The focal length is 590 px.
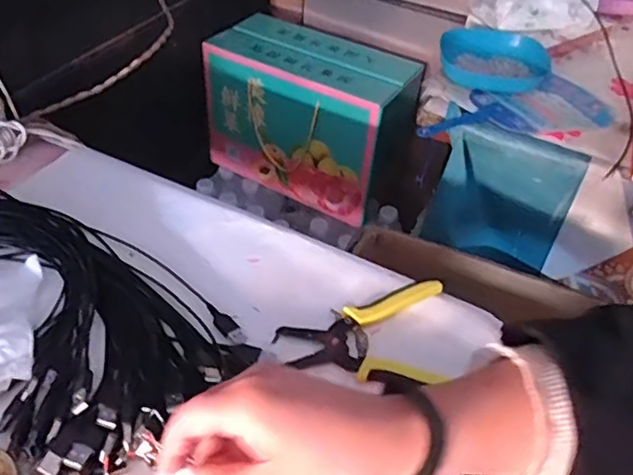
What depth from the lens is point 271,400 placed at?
294mm

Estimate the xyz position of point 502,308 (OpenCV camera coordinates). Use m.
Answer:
(0.257, 0.098, 0.820)

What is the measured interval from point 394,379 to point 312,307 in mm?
96

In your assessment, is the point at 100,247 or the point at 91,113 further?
the point at 91,113

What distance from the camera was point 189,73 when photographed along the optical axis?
3.272ft

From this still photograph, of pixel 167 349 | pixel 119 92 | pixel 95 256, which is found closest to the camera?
pixel 167 349

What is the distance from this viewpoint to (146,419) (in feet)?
1.24

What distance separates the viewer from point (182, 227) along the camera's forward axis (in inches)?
22.50

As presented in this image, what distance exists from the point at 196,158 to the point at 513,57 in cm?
58.7

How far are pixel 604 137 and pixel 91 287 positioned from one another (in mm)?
573

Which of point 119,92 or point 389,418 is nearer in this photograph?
point 389,418

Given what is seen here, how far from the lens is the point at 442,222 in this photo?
0.81 metres

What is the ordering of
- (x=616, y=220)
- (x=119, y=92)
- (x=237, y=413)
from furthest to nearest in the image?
(x=119, y=92)
(x=616, y=220)
(x=237, y=413)

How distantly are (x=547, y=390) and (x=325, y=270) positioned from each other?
26.0 cm

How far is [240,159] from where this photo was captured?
105.7 cm

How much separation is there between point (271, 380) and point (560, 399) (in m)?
0.15

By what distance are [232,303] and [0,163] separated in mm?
310

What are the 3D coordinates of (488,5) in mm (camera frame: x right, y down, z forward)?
(238, -321, 826)

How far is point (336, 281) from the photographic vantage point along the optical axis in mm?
534

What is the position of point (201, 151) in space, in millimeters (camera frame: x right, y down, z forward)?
(-213, -160, 1094)

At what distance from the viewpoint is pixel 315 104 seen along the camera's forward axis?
0.90 metres

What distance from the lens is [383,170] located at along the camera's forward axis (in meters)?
0.98
